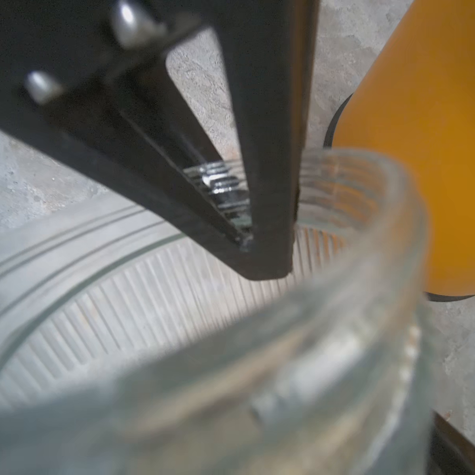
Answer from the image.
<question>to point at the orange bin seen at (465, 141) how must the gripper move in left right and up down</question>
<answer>10.4 centimetres to the right / 7.3 centimetres up.</answer>
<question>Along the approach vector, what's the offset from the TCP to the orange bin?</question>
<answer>8.8 centimetres.</answer>
